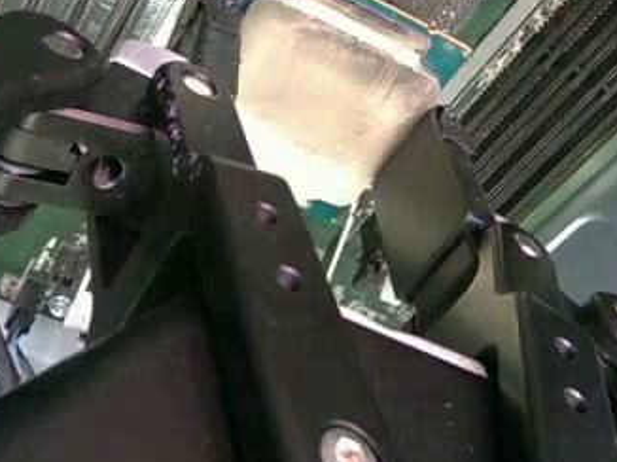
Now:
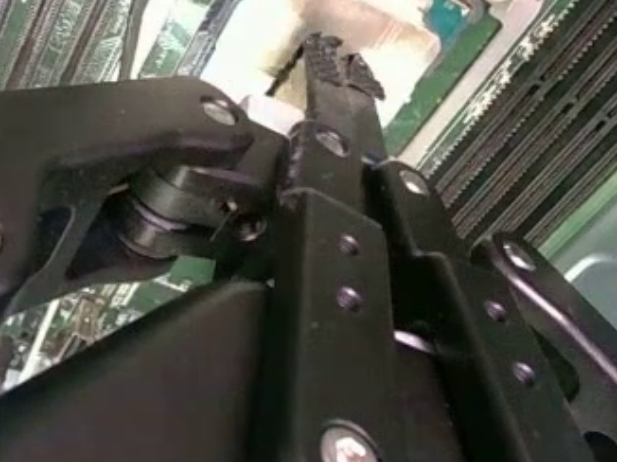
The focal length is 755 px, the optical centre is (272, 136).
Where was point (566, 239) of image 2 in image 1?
[564, 199]
